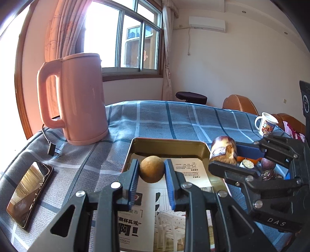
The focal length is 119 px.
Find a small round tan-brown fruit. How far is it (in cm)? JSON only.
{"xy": [152, 169], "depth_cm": 10.5}
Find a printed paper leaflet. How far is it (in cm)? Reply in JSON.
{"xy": [191, 170], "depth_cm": 21.6}
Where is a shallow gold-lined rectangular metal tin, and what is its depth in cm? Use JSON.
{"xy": [168, 144], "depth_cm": 23.7}
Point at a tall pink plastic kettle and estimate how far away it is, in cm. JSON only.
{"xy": [77, 96], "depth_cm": 22.9}
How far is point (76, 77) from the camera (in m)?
0.208
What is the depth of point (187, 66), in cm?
217.8
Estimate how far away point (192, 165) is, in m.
0.228
